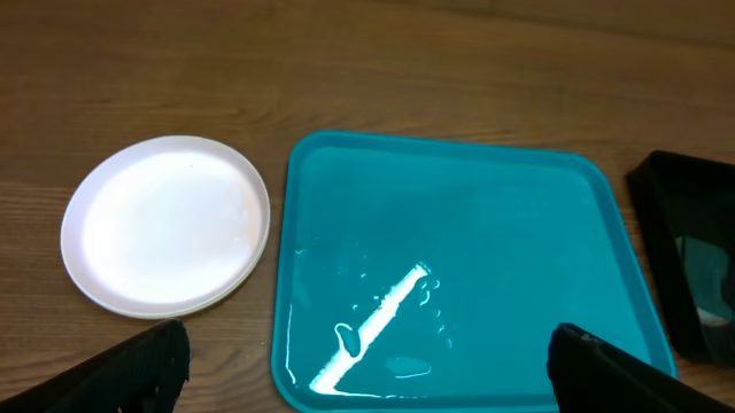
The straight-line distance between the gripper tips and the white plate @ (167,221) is 351 mm.
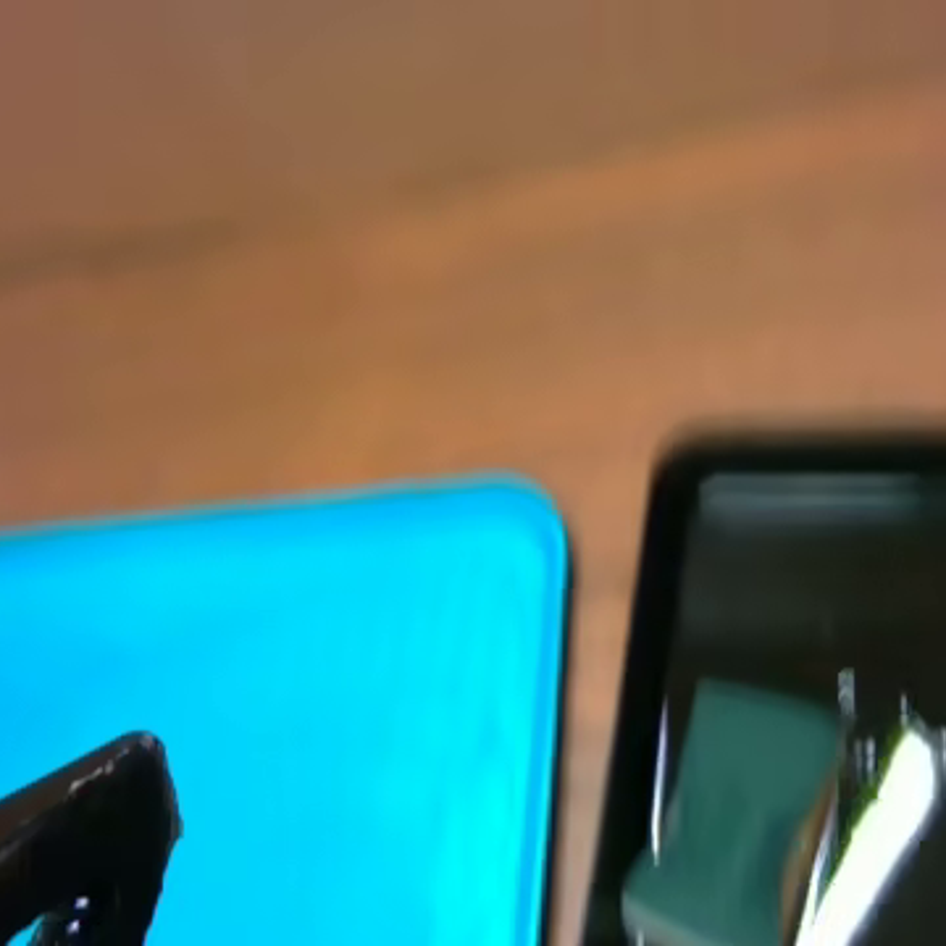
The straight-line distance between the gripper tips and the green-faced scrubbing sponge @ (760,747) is 239 mm.
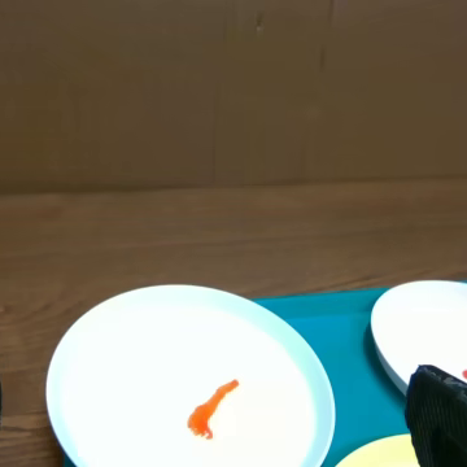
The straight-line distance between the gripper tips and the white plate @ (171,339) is 236 mm.
